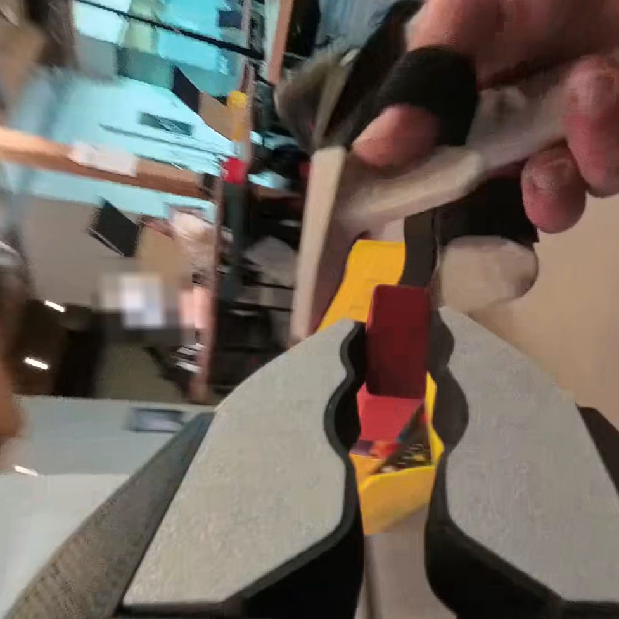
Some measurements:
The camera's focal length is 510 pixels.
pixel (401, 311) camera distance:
13.2 cm.
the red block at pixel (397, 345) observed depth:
12.8 cm.
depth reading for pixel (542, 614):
5.4 cm.
